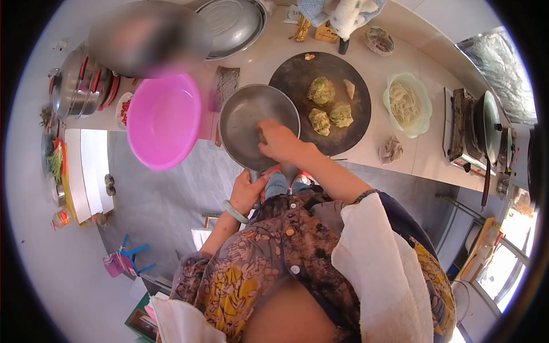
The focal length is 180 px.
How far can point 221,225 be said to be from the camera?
0.361 m

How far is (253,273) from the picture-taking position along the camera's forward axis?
191 mm

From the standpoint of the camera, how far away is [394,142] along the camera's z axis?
513mm

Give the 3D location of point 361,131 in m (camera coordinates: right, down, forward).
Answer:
(0.283, -0.115, 0.500)

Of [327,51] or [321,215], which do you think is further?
[327,51]

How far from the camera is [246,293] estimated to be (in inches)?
6.51

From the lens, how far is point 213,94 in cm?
54.7

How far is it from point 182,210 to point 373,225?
5.084 ft

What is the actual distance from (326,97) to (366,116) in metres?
0.153

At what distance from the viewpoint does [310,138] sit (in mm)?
506

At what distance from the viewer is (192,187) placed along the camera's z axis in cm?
132.0

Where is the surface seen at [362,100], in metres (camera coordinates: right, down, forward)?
(0.284, -0.213, 0.478)

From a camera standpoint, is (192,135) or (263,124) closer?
(263,124)

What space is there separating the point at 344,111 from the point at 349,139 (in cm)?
9.6

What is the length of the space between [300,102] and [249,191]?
301 millimetres

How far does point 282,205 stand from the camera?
38.7 cm

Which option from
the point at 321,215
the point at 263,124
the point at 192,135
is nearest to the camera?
the point at 321,215

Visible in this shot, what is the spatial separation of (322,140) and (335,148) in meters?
0.050

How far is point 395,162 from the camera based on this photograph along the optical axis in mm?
531

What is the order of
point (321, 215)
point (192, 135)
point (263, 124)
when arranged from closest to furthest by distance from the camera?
1. point (321, 215)
2. point (263, 124)
3. point (192, 135)

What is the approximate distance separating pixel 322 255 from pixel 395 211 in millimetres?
133

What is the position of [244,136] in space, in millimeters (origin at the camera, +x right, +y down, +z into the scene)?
(-77, -83, 465)
